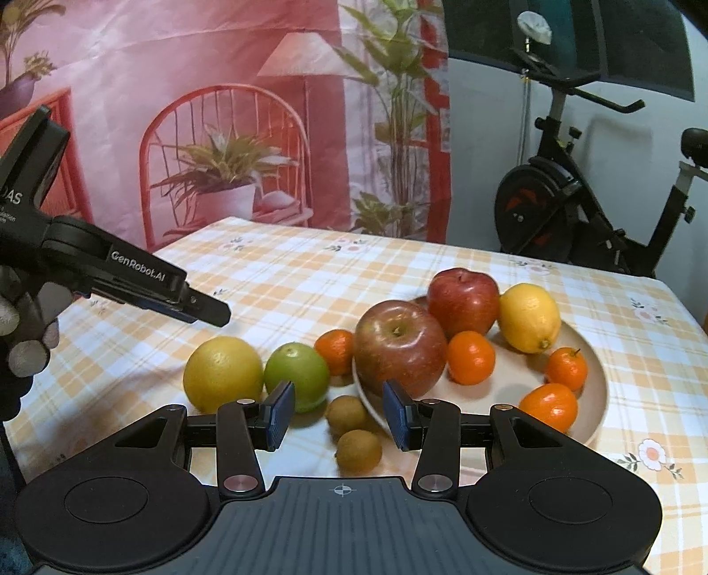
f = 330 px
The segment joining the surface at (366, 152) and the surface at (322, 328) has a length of 26.8 inches.
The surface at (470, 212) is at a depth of 56.9 inches.
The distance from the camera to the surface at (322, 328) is 12.2 inches.
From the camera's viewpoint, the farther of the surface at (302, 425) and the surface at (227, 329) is the surface at (227, 329).
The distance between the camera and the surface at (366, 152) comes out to 32.2 inches.
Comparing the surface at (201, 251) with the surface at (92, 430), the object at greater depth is the surface at (201, 251).
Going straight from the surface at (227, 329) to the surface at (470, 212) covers 56.2 inches.
